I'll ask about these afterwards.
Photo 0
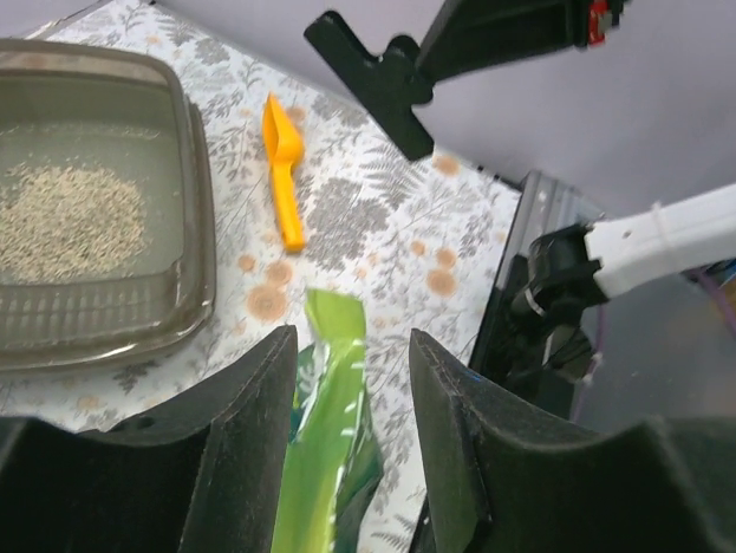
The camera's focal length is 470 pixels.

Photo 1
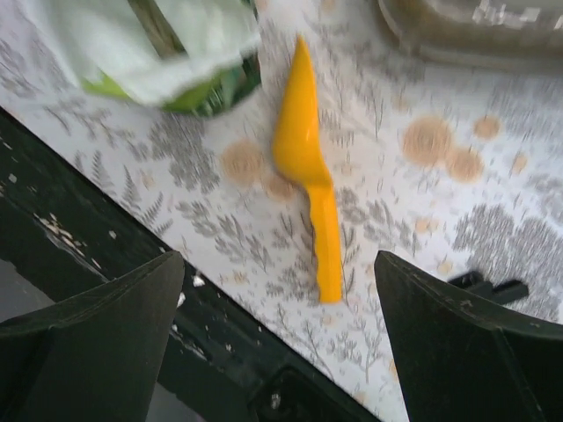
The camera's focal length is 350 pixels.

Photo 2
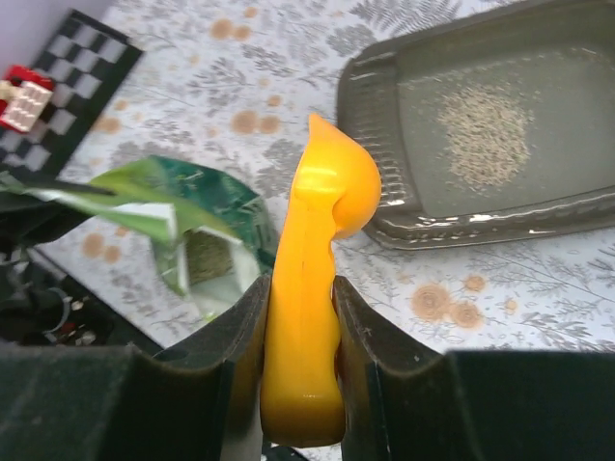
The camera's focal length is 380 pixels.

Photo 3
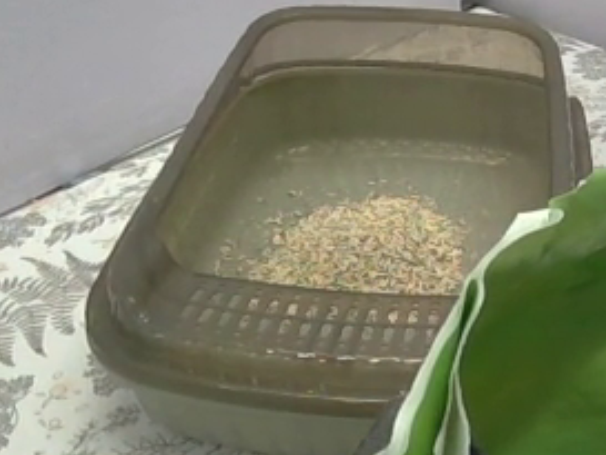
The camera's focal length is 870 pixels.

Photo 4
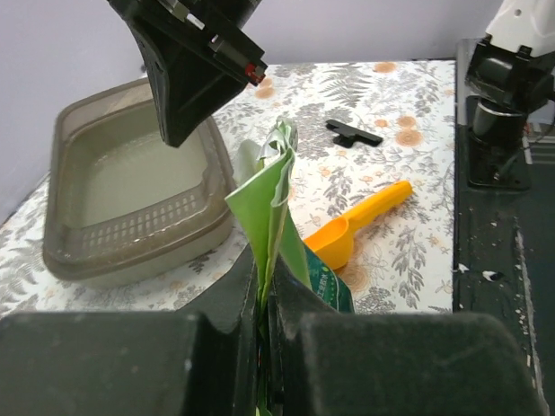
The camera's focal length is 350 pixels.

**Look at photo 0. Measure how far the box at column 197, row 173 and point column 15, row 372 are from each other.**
0.240 metres

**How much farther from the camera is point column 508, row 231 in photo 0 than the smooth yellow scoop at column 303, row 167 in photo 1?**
0.369 metres

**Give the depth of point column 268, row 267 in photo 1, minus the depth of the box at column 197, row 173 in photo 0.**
-0.133 metres

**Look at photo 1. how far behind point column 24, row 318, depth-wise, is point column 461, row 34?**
0.153 metres

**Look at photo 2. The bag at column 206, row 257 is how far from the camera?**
0.409 metres

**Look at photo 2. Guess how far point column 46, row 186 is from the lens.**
0.276 metres

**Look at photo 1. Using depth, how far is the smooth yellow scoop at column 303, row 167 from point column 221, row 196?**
0.085 metres

